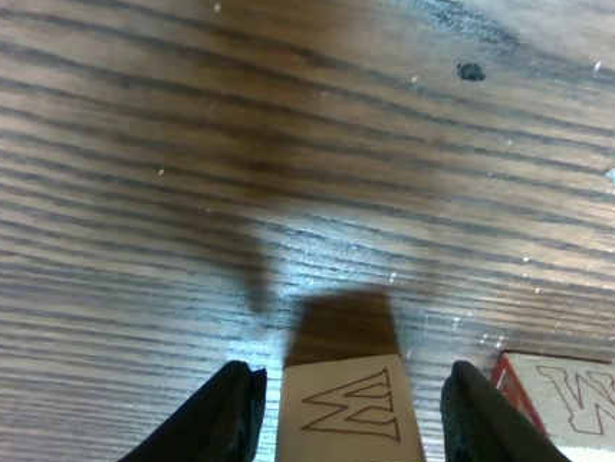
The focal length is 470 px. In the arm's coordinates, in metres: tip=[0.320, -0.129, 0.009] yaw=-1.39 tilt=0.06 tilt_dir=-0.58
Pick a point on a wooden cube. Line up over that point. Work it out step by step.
Wooden cube: pixel (347, 438)
Spot straight below the gripper: (330, 332)
Offset right in the picture ≈ 0.003 m
Offset up in the picture ≈ -0.007 m
Picture right, in the arm's axes = (cos(yaw), sin(yaw)) = (cos(-1.39), sin(-1.39)) = (0.180, -0.984)
Picture up, in the arm's axes = (-sin(yaw), cos(yaw)) = (0.984, 0.180)
Move = offset right · picture right + offset up · picture up = 0.003 · (0.180, -0.984) + (-0.007) · (0.984, 0.180) = (-0.006, -0.004) m
Target = tip + move = (0.320, -0.129) + (-0.006, -0.004) = (0.314, -0.133) m
Length of the move = √((-0.006)² + (-0.004)²) = 0.007 m
Lined up before the move (within 0.02 m)? 0.007 < 0.02, so yes
